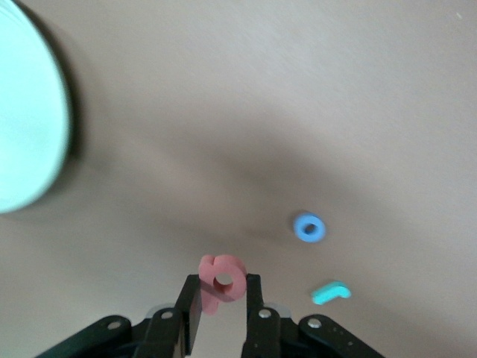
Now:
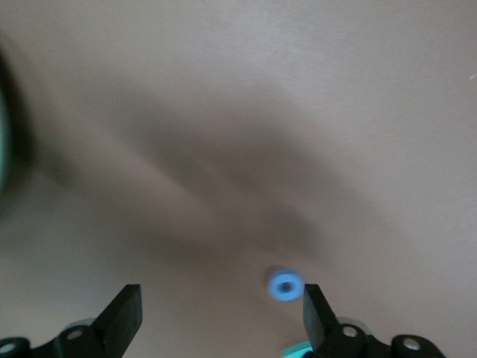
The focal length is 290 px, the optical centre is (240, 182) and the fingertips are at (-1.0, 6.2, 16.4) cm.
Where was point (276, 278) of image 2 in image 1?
[300, 221]
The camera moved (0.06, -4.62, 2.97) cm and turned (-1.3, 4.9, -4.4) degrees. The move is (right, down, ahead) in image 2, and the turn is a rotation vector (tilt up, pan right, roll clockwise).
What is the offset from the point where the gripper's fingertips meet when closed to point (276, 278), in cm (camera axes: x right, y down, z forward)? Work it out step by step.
Match in image 1: (300, 221)
Lens distortion: small
Corrected for the turn = (300, 221) rotated by (1.3, -4.9, 4.4) degrees = (272, 217)
Parallax in y = 217 - 278 = -61 px
Pixels from centre = 217 - 182 = 35 px
Depth = (focal length * move down - pixels from centre * move ahead) / parallax = (290 * (-4.62) - 35 * 2.97) / (-61) = (-1339.8 - 103.95) / (-61) = -1443.75 / (-61) = 23.7 cm
Right of the camera = (x - centre x) * depth / focal length = (276 - 240) * 23.7 / 290 = 2.9 cm
Down from the camera = (y - centre y) * depth / focal length = (278 - 182) * 23.7 / 290 = 7.8 cm
From the fingertips = (right, down, depth) - fingertips = (2.9, 7.8, 23.7) - (-1.0, 6.2, 16.4) = (3.9, 1.6, 7.3) cm
Would the fingertips close on that exact spot? no
